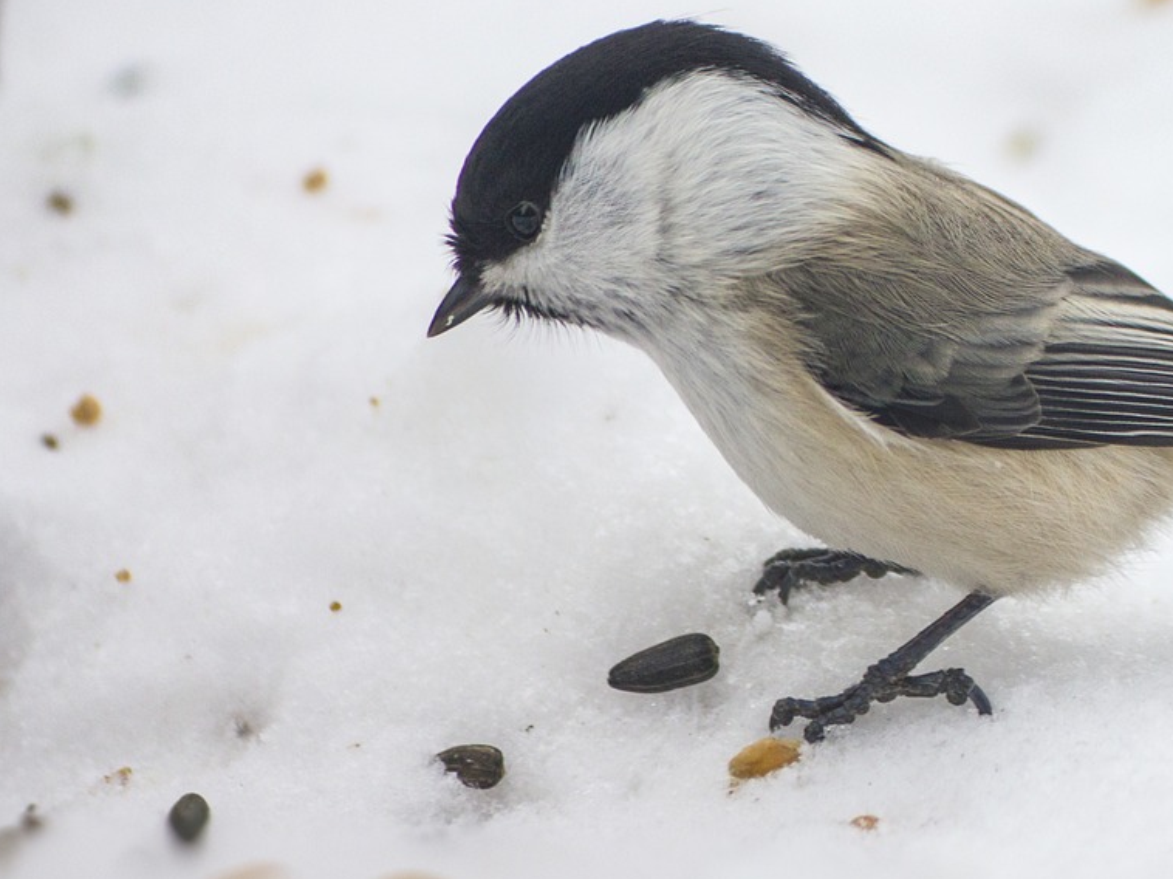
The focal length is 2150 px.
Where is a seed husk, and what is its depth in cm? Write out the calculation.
Location: (666, 664)
Edge pixels: (607, 681), (720, 653)
Size in the image = sqrt((720 - 607)^2 + (681 - 653)^2) = 116 px
Real size: about 1.0 cm
Depth = focal length * real size / size in the image = 2150 * 1.0 / 116 = 18.5 cm
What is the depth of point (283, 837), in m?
0.17
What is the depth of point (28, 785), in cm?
17.5
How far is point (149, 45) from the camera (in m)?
0.24
